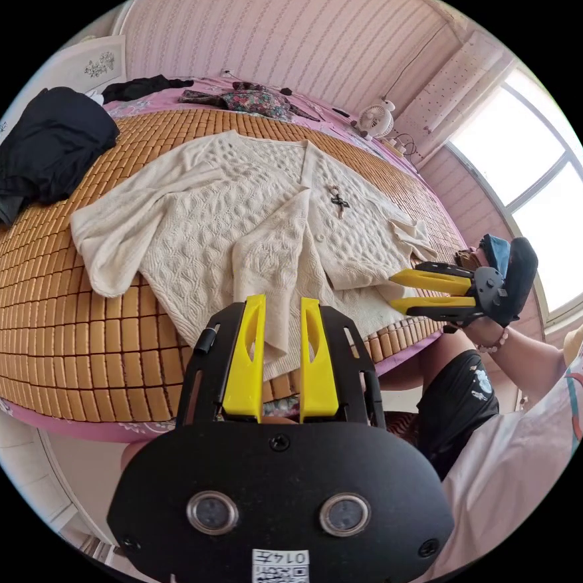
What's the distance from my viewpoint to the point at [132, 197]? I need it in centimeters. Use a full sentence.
From the lens, the point at [132, 197] is about 19.8 centimeters away.
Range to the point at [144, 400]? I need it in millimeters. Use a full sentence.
Relative to the camera, the point at [144, 400] sits at a depth of 143 millimeters.
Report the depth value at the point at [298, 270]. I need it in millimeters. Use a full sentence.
The range from the camera to the point at [298, 270] is 267 millimeters.
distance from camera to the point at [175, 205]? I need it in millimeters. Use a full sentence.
The z-distance from the camera to the point at [175, 205] is 212 millimeters.
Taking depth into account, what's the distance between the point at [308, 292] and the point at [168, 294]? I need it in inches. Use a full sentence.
From the point at [308, 292] to the point at [168, 294] it is 7.0 inches.
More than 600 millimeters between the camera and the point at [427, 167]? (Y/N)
Y
